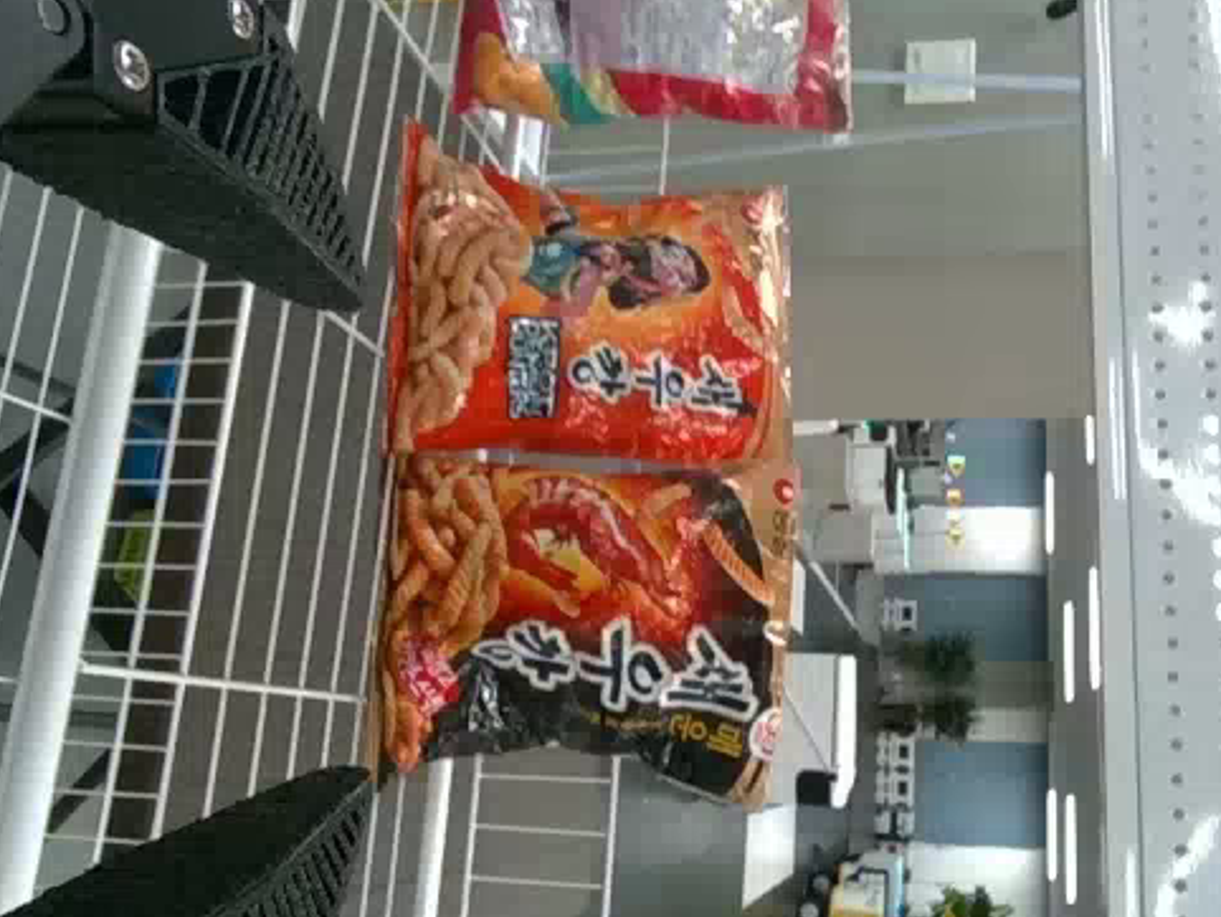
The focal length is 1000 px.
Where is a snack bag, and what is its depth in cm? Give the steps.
Position in the image: (566, 322)
Endpoints: (395, 286), (785, 304)
Apparent size = √((785 − 395)² + (304 − 286)²) = 390 px
Actual size ≈ 20.0 cm
Distance from the camera = focal length × actual size / apparent size = 1000 × 20.0 / 390 = 51.3 cm
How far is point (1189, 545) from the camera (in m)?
0.493
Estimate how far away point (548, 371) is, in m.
0.504
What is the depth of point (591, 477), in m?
0.486
